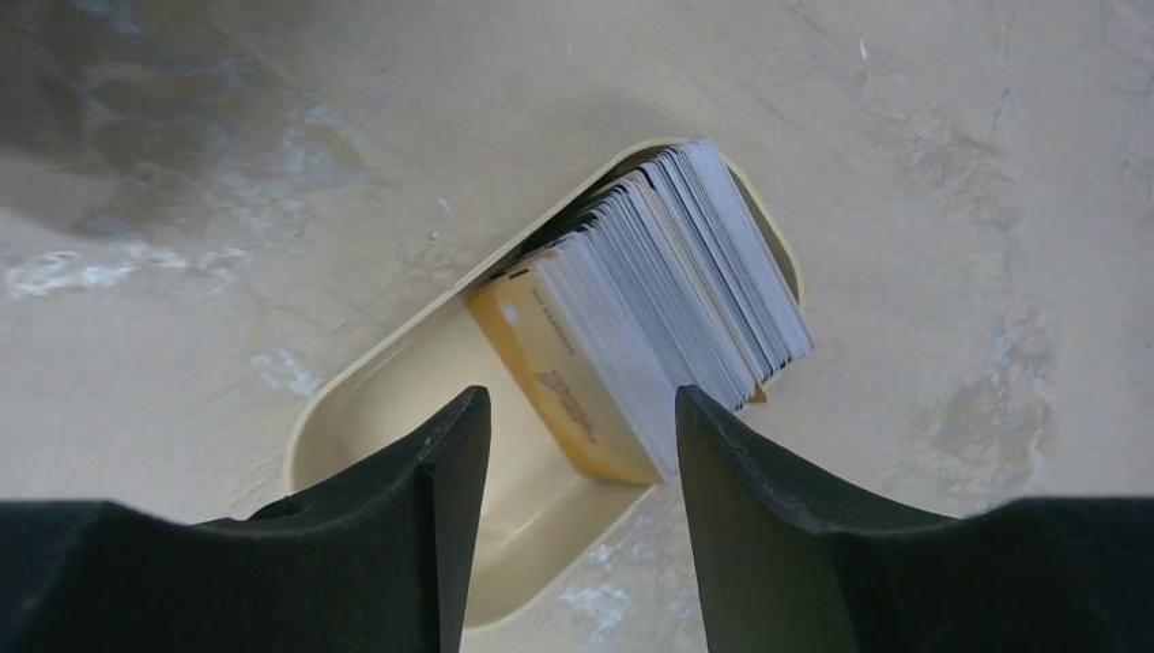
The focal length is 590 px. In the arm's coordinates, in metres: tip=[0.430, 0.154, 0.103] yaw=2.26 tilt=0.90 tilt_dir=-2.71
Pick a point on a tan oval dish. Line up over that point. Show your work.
Tan oval dish: at (550, 510)
Spot straight below the gripper: (525, 371)
Gap right in the image ≈ 0.014 m
Gap up in the image ≈ -0.060 m
Image right, in the arm's axes = (cos(yaw), sin(yaw)) = (cos(2.26), sin(2.26)) = (-0.636, 0.772)
Image up, in the arm's axes = (-sin(yaw), cos(yaw)) = (-0.772, -0.636)
Move = gap right × image right + gap up × image up = 0.014 × (-0.636, 0.772) + (-0.060) × (-0.772, -0.636) = (0.037, 0.049) m
New position = tip + move = (0.430, 0.154) + (0.037, 0.049) = (0.467, 0.203) m
Distance to move = √(0.037² + 0.049²) = 0.061 m
Lined up already (within 0.02 m)? 0.061 ≥ 0.02, so no
